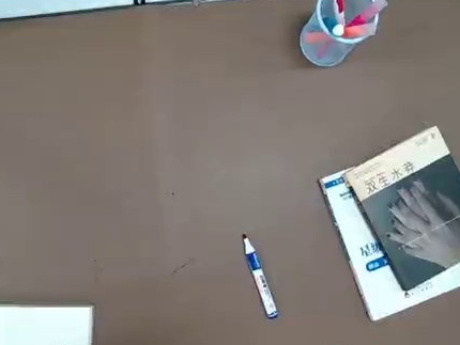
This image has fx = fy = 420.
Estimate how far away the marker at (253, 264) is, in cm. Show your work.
Real size ≈ 13.8 cm
Edges: (243, 234), (273, 317)
Size in pixels = sqrt((273 - 243)^2 + (317 - 234)^2) = 88 px
Distance = focal length * real size / size in pixels = 420 * 13.8 / 88 = 65.9 cm
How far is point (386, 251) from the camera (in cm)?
64.4
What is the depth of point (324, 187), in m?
0.654
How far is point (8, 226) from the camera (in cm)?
62.8
